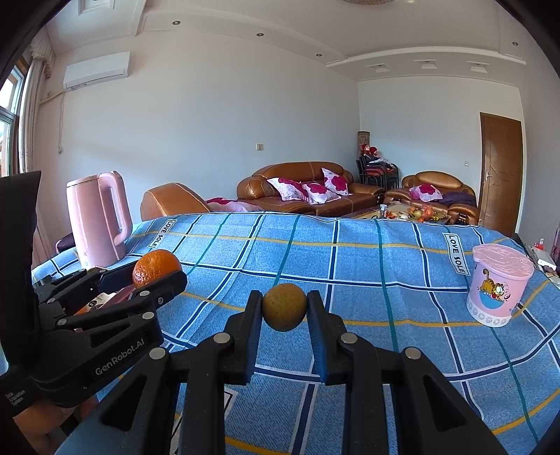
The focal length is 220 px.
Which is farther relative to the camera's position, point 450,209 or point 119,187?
point 450,209

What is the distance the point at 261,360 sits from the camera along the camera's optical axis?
0.609 ft

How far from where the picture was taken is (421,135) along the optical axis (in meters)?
2.988

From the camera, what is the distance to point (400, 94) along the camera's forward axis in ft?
9.775

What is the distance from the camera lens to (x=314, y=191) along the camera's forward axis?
2498 mm

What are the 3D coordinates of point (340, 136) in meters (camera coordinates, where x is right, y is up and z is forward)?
(1.083, 1.955, 3.592)

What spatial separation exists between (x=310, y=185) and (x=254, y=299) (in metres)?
2.640

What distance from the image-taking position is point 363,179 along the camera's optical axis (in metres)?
3.647

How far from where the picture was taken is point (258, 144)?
2.664 metres

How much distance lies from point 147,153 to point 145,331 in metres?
2.441

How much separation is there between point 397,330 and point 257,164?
9.197 ft

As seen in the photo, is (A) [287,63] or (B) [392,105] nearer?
(A) [287,63]

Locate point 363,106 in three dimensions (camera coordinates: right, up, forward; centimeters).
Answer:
(172.1, 285.4, 366.6)

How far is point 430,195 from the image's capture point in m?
2.520

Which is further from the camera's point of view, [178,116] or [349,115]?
[349,115]

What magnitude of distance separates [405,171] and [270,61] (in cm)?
305.4

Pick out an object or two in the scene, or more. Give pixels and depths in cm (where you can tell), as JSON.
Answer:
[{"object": "pink lidded cup", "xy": [498, 285]}, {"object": "small dull yellow-brown fruit", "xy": [284, 312], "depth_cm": 10.7}]

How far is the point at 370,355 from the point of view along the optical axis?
0.207 feet
